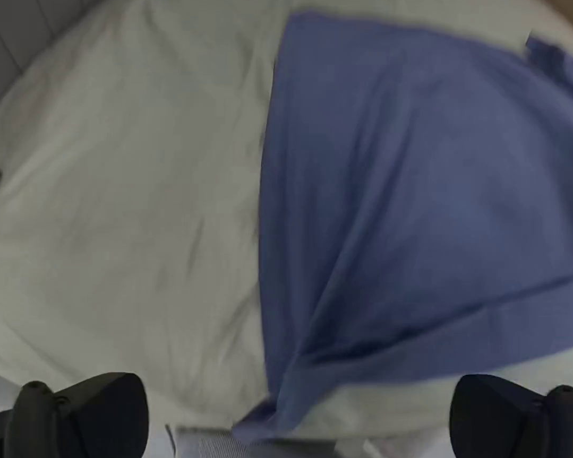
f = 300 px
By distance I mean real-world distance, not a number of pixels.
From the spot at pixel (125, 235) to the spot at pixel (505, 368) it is 30.8 centimeters.
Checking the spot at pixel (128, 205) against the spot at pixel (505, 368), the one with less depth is the spot at pixel (505, 368).
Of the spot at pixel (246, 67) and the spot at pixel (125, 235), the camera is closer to the spot at pixel (125, 235).
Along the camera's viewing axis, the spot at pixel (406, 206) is 22.2 centimeters out.
